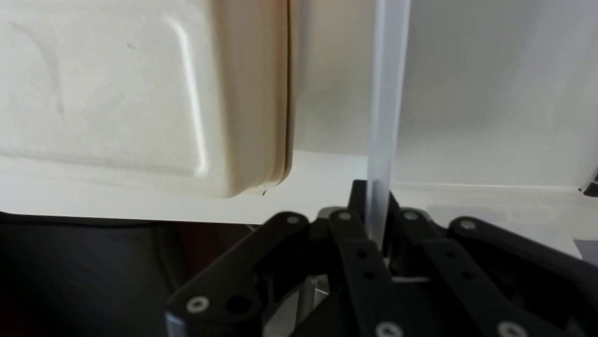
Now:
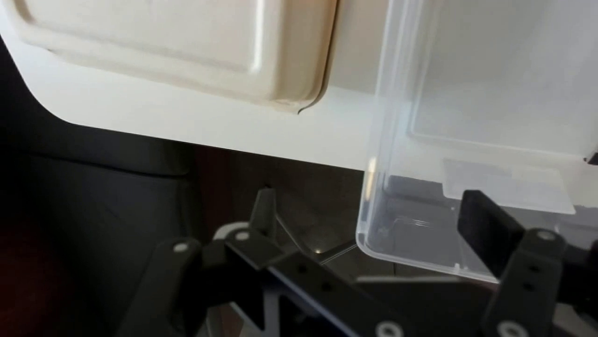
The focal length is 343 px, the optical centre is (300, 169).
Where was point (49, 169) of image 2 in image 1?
[9, 236]
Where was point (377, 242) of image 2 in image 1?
hidden
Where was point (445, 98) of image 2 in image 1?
[424, 148]
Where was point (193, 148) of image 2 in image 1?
hidden
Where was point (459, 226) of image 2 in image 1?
on the gripper
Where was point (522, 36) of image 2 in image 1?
[499, 80]
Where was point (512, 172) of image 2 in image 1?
[506, 215]
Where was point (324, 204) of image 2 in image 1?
hidden
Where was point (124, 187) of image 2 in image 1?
[94, 244]
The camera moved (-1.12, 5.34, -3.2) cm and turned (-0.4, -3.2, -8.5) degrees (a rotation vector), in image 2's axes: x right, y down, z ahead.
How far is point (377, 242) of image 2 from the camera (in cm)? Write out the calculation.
In image 1: hidden, so can't triangulate
Depth by eye ~ 27.9 cm
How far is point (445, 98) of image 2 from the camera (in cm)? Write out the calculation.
In image 1: (424, 148)
Lens distortion: small
Corrected for the turn = (424, 148) rotated by (0.4, 3.2, 8.5) degrees = (448, 166)
Disparity in y = 166 - 98 = 68 px
Pixels from centre = 166 - 169 = -3 px
Depth = (focal length * move down - pixels from centre * move ahead) / disparity = (343 * 5.34 - (-3) * (-3.2)) / 68 = (1831.62 - 9.6) / 68 = 1822.02 / 68 = 26.8 cm
